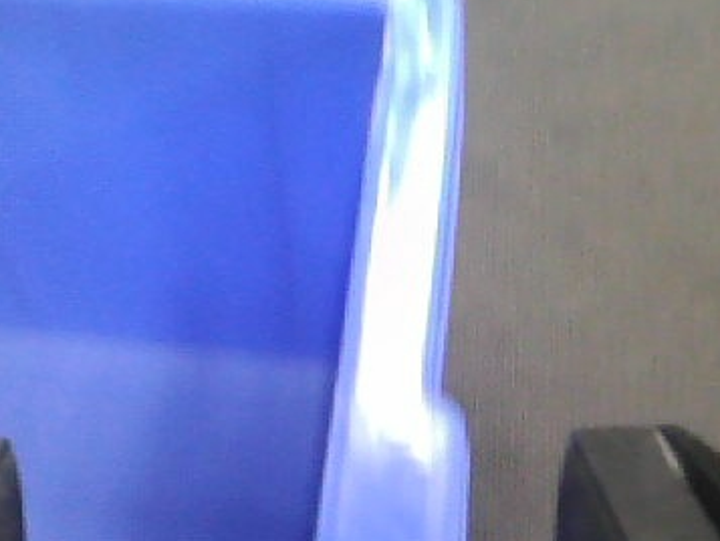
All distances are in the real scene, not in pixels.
distance the point at <678, 116> to the point at <656, 441>: 37.5 centimetres
depth reading for the point at <440, 95>: 20.2 centimetres
line length the point at <440, 95> to the point at <636, 105>: 28.4 centimetres
